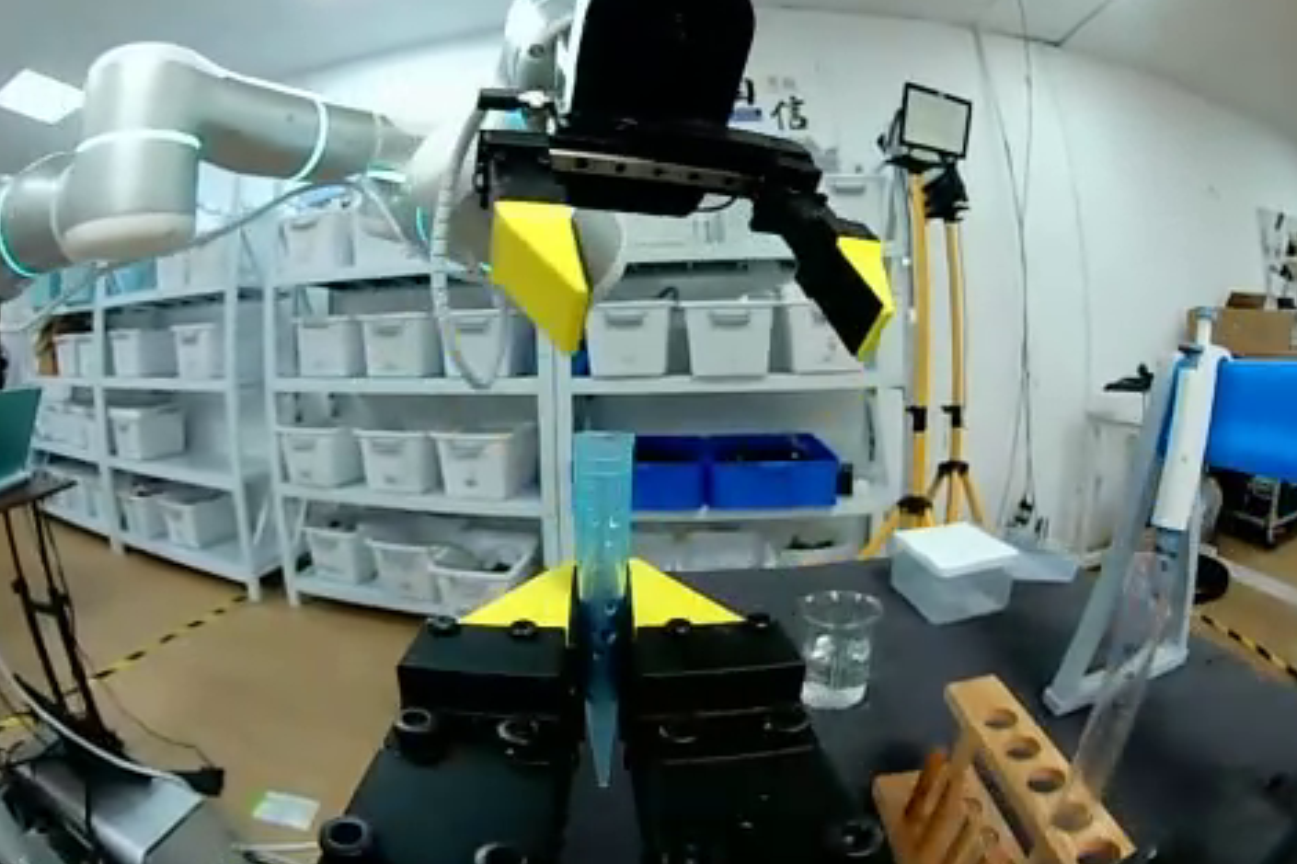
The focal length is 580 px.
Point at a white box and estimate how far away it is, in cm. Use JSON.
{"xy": [627, 329], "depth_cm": 180.8}
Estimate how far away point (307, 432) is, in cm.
199.9
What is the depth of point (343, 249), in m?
2.05
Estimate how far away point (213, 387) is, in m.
2.04
